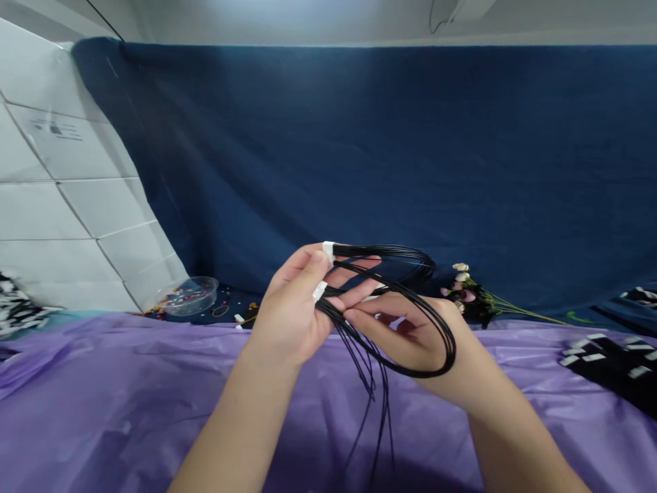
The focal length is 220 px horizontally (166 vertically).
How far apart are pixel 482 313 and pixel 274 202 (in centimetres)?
58.6

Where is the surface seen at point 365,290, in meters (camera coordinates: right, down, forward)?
(0.035, 0.054, 0.200)

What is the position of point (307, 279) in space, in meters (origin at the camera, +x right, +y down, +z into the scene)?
(-0.016, 0.034, 0.166)

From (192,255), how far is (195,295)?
0.146m

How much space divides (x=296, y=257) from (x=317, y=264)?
0.030m

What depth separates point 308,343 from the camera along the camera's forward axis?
0.566 ft

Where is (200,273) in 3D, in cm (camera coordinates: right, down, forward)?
(-35.2, 9.8, 59.5)

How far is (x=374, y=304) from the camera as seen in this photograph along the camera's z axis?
18.4cm

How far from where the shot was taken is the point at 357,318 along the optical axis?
0.594ft

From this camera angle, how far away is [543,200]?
46.3 cm

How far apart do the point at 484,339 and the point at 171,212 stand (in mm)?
776

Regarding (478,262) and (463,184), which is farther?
(478,262)

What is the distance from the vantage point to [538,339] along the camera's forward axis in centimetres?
43.3

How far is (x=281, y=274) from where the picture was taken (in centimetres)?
18.8

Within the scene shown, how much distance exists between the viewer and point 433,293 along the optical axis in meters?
0.581

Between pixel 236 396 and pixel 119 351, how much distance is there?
396 millimetres

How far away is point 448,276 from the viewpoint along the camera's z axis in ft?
1.804

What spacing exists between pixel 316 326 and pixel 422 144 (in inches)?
17.37

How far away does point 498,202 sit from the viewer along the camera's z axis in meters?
0.459
